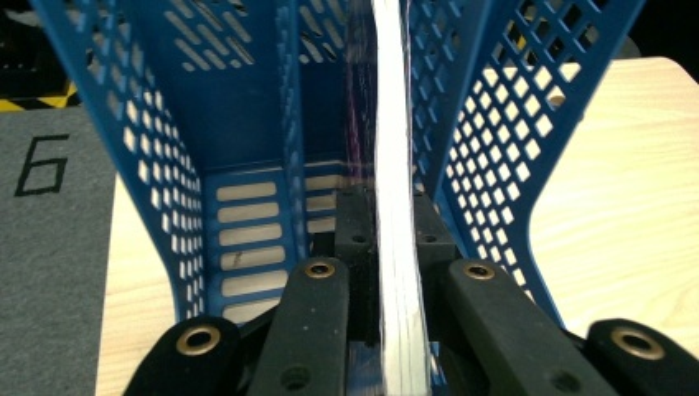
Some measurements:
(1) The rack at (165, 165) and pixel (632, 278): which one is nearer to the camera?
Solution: rack at (165, 165)
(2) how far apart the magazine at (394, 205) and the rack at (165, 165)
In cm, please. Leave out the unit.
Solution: 19.9
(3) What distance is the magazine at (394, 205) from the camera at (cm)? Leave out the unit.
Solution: 7.8
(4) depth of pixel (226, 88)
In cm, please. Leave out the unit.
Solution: 27.5
